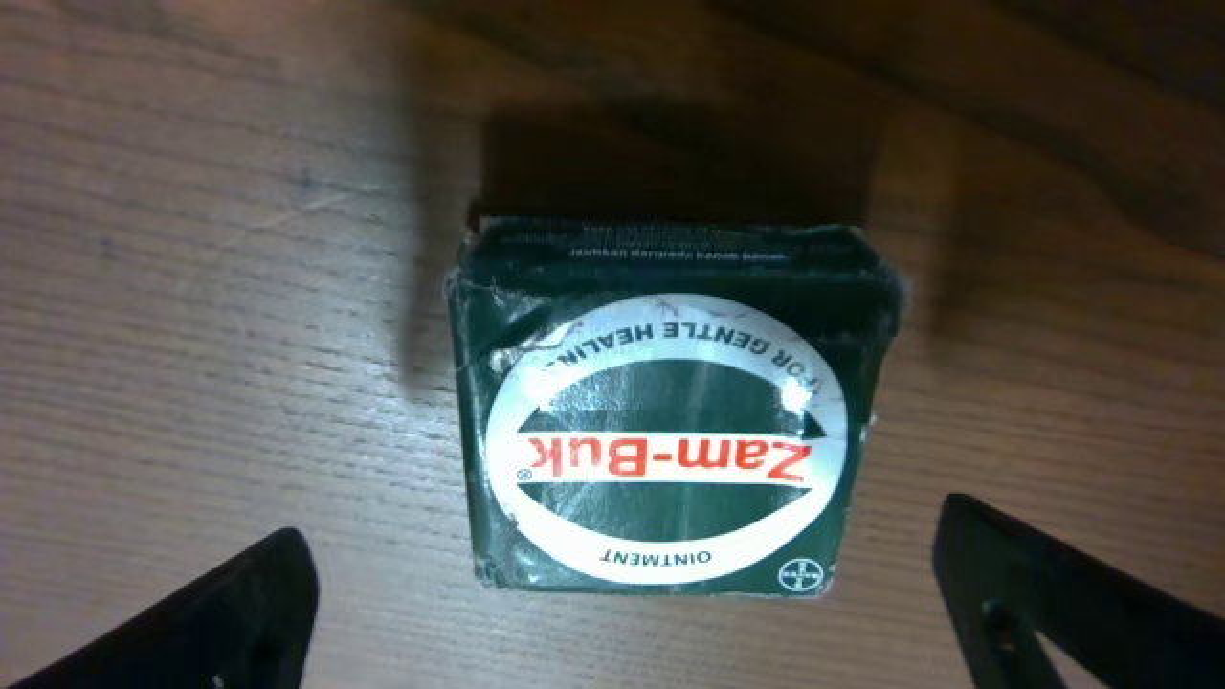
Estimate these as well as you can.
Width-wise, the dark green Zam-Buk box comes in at 61 millimetres.
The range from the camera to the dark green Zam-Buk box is 88 millimetres.
